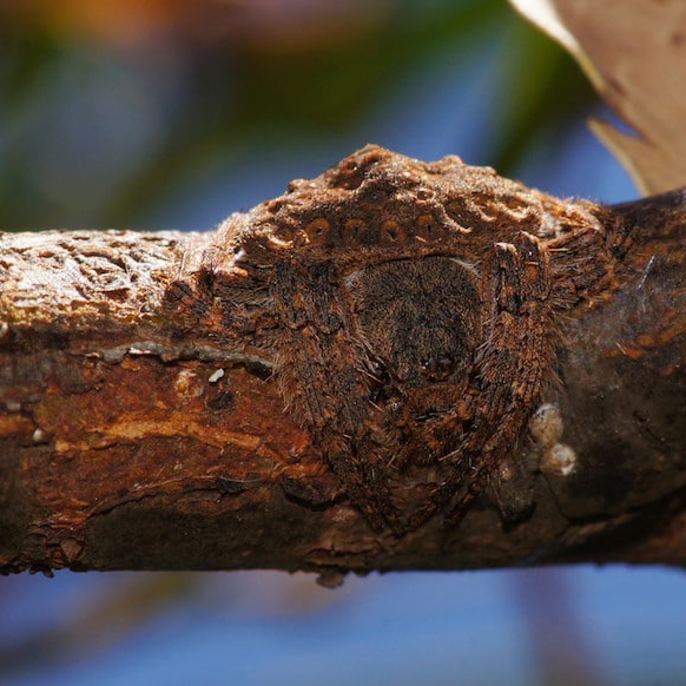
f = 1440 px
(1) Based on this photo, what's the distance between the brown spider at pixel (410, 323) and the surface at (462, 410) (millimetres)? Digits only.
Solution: 4
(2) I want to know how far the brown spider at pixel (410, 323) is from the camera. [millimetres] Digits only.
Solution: 55
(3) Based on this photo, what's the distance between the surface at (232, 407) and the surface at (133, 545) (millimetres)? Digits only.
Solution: 7
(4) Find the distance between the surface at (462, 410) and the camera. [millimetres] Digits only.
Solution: 55
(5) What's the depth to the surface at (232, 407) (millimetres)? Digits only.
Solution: 54
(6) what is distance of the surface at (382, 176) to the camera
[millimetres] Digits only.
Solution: 54
